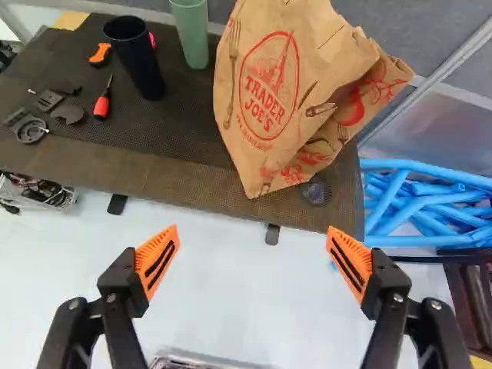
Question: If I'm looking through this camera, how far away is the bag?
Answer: 36 centimetres

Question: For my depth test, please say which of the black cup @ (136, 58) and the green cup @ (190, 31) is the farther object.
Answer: the green cup

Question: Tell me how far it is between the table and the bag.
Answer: 26 centimetres

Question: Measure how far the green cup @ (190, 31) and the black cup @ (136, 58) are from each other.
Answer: 17 centimetres

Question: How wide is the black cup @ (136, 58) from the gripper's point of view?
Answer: 8 centimetres

